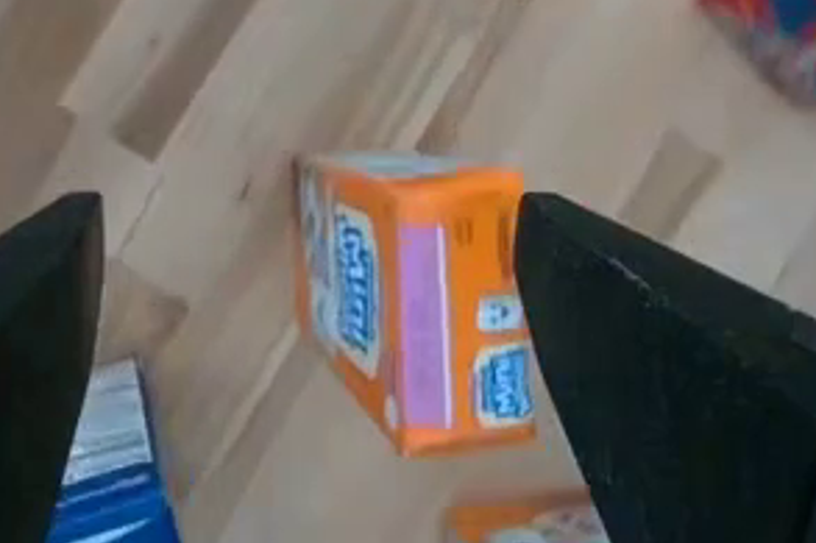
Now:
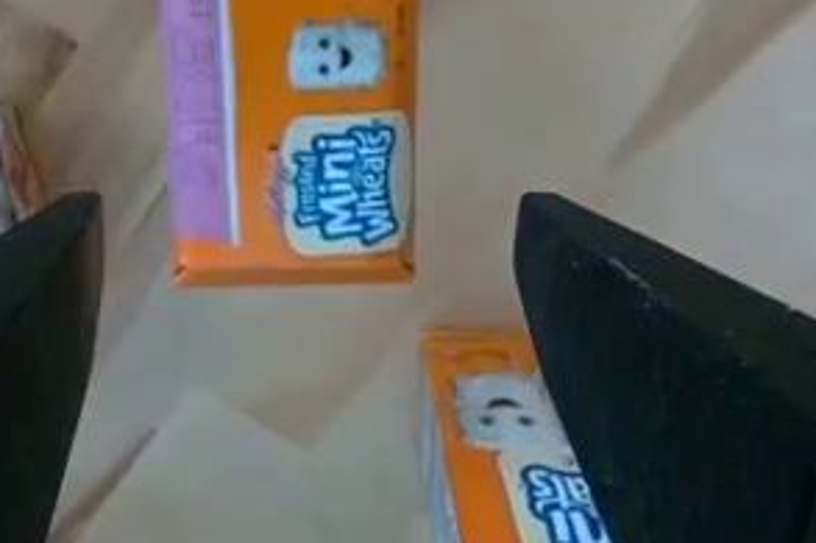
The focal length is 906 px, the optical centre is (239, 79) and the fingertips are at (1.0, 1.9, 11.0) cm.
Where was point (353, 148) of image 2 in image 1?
[509, 363]
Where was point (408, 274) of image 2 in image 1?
[529, 437]
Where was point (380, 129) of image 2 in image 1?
[522, 351]
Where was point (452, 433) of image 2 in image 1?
out of view
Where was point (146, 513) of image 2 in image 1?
out of view
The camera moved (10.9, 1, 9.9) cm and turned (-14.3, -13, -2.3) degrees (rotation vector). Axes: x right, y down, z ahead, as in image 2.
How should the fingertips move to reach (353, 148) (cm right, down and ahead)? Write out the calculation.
In image 1: (509, 363)
Lens distortion: small
Without the rotation = (509, 363) rotated by (14.3, 13, 2.3) degrees = (726, 158)
Disparity in x = 726 − 353 = 373 px
Pixels from centre = 726 − 239 = 487 px
Depth = (focal length × move right − pixels from centre × move ahead) ÷ disparity = (906 × 10.9 − 487 × 9.9) ÷ 373 = (9875.4 − 4821.3) ÷ 373 = 5054.1 ÷ 373 = 13.5 cm
Right of the camera = (x − centre x) × depth ÷ focal length = (353 − 239) × 13.5 ÷ 906 = 1.7 cm
Down from the camera = (y − centre y) × depth ÷ focal length = (148 − 79) × 13.5 ÷ 906 = 1.0 cm
From the fingertips = (right, down, depth) − fingertips = (1.7, 1.0, 13.5) − (1.0, 1.9, 11.0) = (0.7, -0.9, 2.5) cm
If I closed now, would that point be between the fingertips? no
